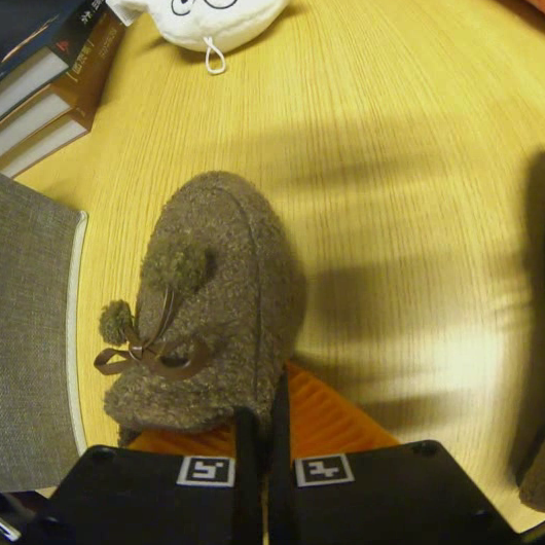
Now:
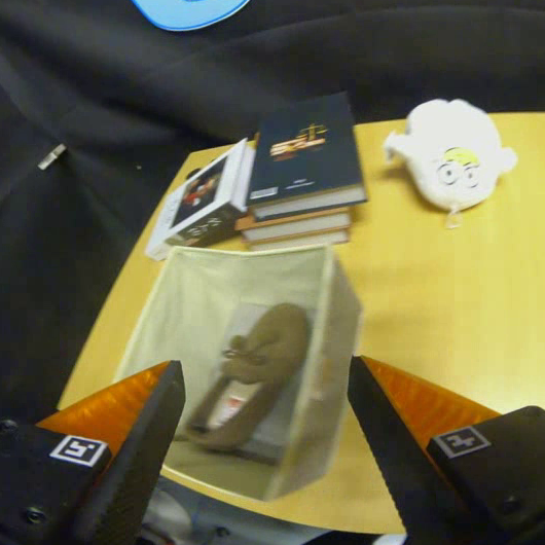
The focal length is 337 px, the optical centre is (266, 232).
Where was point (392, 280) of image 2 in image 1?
[124, 166]
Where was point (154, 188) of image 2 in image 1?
out of view
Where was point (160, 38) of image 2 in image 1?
out of view
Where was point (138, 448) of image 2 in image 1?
on the gripper
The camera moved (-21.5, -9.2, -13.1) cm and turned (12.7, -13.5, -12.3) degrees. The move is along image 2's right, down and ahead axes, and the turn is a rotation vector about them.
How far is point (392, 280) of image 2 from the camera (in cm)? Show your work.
In image 1: (124, 166)
Lens distortion: too large to triangulate
Estimated depth ≈ 42.9 cm
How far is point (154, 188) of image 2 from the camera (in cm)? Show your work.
In image 1: out of view, so can't triangulate
Estimated depth ≈ 109.1 cm
